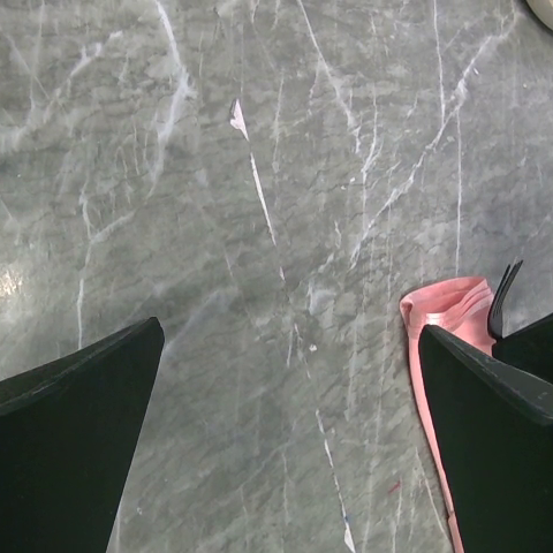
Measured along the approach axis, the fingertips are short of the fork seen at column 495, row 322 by 4.3 in.
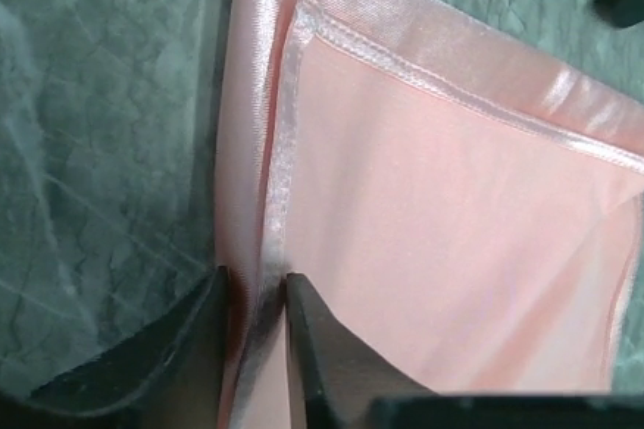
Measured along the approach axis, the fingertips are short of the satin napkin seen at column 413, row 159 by 2.2 in.
